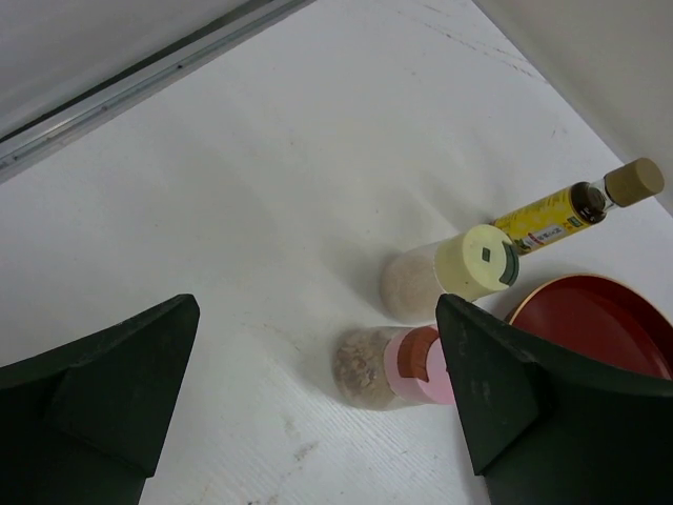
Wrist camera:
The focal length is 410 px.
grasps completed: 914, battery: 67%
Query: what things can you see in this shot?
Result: there are two capped jars, a dark bottle with a cork-like top, a red dish, a metal rail and two dark gripper fingers on a white surface.
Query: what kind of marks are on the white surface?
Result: faint scuffs and brownish smudges
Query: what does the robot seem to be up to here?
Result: reaching for the bottles
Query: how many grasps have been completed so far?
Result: 914 grasps have been completed.
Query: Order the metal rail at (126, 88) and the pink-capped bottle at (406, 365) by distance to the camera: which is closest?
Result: The pink-capped bottle
